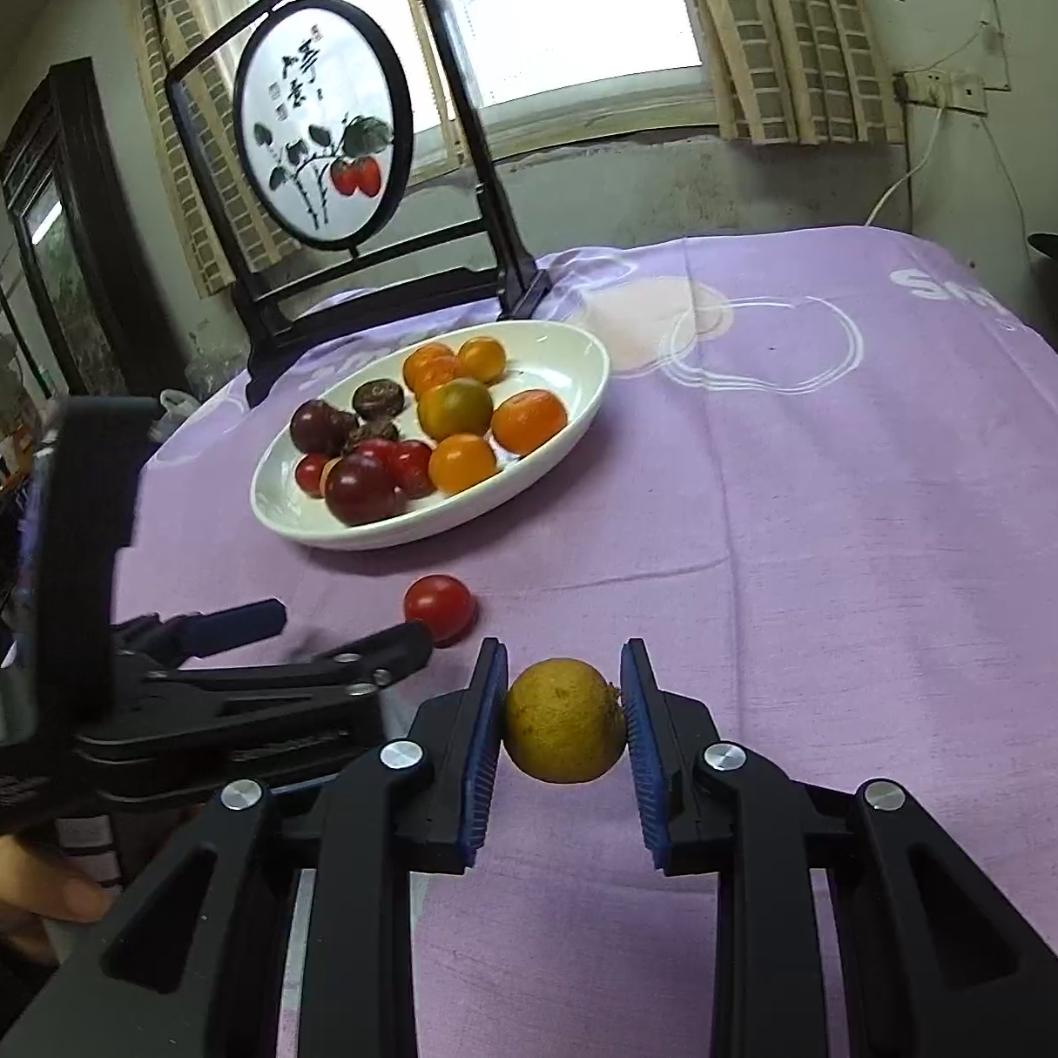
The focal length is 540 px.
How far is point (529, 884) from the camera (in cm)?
14.6
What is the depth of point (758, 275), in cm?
42.8
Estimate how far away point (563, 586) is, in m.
0.24
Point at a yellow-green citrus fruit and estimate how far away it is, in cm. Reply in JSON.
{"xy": [562, 721], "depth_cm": 10.0}
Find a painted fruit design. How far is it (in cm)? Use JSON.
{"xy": [320, 136], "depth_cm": 39.8}
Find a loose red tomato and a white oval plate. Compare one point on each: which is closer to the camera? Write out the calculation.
Loose red tomato: at (436, 609), depth ~ 22.4 cm
White oval plate: at (518, 476), depth ~ 26.0 cm
Depths: 22.4 < 26.0
Closer to the camera: loose red tomato
